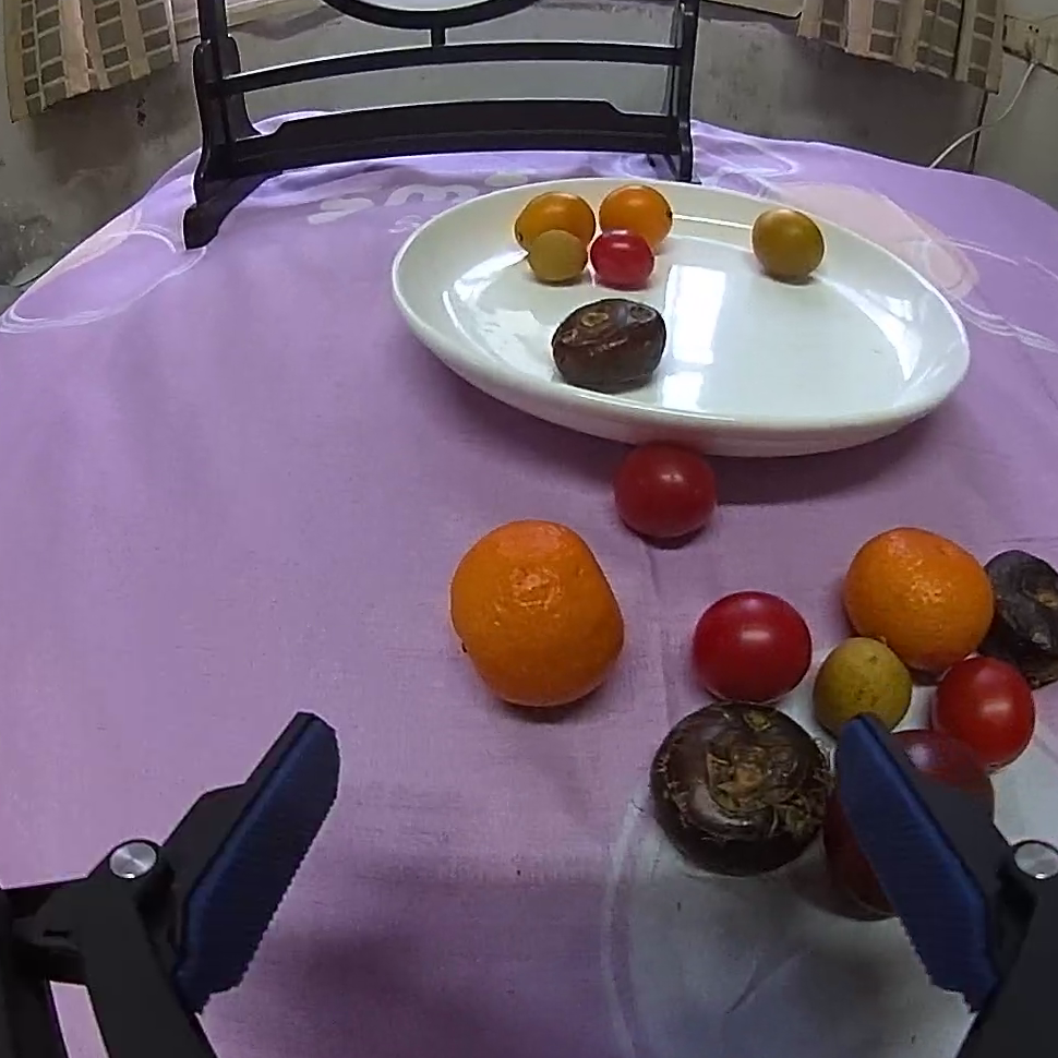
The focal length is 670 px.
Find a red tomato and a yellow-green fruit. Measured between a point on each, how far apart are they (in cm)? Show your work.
Red tomato: at (748, 644), depth ≈ 15.9 cm
Yellow-green fruit: at (864, 678), depth ≈ 15.4 cm
Gap in the image plane ≈ 3.1 cm
Depth gap = 15.9 − 15.4 = 0.5 cm
Distance = √(gap in the image plane² + depth gap²) = √(3.1² + 0.5²) = 3.1 cm
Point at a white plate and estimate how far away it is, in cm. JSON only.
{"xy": [852, 353], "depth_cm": 28.5}
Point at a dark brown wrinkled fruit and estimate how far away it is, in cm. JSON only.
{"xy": [736, 777], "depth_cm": 13.7}
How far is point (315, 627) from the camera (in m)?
0.181
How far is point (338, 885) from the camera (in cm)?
13.4
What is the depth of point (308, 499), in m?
0.215
